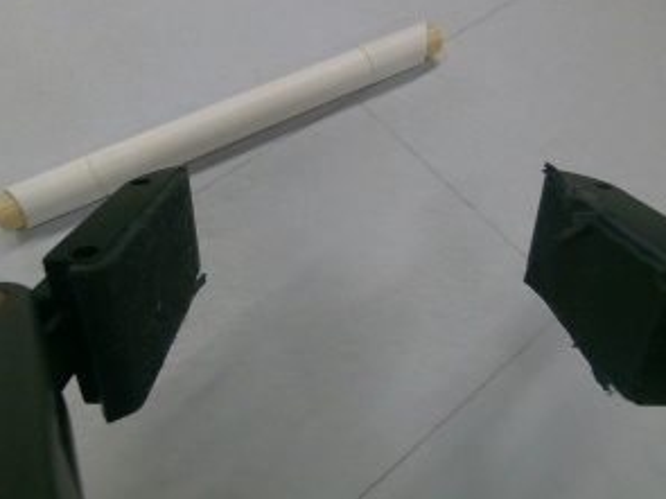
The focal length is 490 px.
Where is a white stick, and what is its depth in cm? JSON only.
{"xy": [215, 120], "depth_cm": 14.8}
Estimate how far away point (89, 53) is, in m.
0.173
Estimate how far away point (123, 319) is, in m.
0.075
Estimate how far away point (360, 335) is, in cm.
12.7
